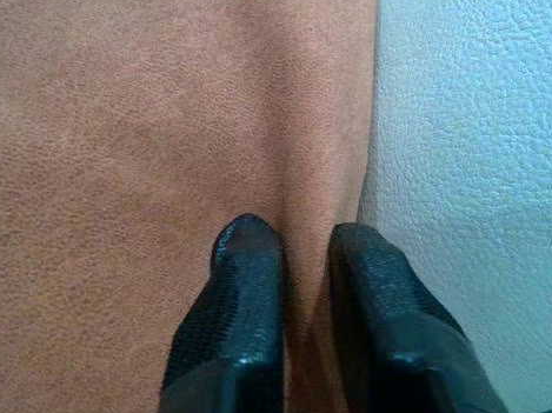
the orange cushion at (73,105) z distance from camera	0.11 meters.
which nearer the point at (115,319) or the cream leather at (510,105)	The point at (115,319).
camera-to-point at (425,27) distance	0.13 meters.
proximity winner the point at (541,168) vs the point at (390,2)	The point at (541,168).
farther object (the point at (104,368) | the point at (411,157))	The point at (411,157).
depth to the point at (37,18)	0.11 meters.
